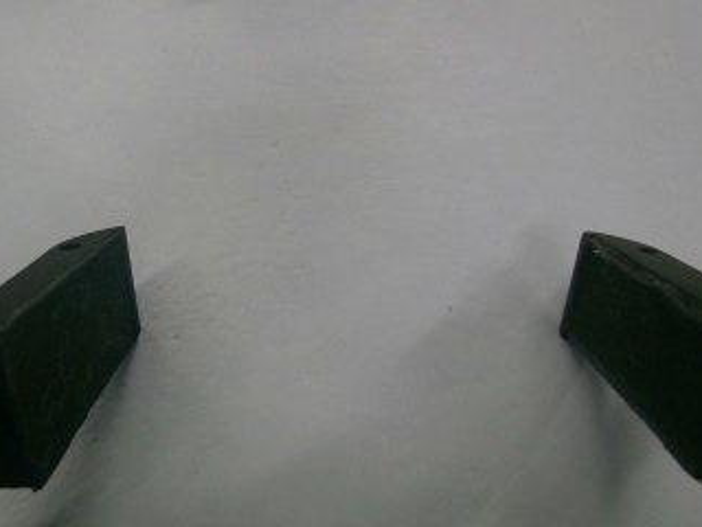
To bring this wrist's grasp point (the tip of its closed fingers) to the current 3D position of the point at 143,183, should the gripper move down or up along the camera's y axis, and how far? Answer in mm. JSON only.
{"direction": "up", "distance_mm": 21}

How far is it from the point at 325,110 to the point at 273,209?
32 millimetres

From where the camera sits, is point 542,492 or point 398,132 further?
point 398,132

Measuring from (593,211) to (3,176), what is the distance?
0.463 feet

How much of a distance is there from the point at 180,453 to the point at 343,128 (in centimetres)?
8.3

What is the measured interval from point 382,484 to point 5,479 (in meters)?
0.059

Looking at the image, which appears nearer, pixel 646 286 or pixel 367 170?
pixel 646 286

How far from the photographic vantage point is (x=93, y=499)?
81 millimetres

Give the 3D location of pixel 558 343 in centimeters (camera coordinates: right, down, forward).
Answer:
(4.3, 1.7, 10.2)

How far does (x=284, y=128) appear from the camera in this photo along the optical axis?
0.120m

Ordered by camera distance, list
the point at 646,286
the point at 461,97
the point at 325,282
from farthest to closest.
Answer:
1. the point at 461,97
2. the point at 325,282
3. the point at 646,286

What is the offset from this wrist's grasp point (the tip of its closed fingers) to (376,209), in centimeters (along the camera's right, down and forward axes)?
(0.3, -1.5, 0.0)

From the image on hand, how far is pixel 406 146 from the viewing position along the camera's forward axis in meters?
0.121

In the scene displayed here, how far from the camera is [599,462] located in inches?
3.64

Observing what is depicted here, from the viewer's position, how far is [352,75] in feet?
0.423

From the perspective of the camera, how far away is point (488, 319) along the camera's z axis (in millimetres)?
103

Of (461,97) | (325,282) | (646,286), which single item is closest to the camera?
(646,286)

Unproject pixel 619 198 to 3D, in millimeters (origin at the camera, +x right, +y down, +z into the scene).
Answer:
(65, -16, 119)

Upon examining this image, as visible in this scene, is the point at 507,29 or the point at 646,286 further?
the point at 507,29

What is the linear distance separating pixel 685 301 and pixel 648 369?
0.49 inches

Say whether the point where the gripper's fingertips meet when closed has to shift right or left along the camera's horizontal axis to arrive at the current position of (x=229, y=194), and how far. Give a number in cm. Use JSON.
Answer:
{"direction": "left", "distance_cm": 3.1}

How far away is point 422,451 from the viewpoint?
9.0cm

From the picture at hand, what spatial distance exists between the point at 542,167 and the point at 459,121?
0.078 ft

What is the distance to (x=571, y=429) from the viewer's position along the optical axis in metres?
0.095

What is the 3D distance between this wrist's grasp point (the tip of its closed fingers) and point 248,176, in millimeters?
35

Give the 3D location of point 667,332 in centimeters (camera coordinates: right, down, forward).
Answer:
(4.5, 1.0, 7.0)

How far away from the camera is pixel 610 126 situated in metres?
0.129
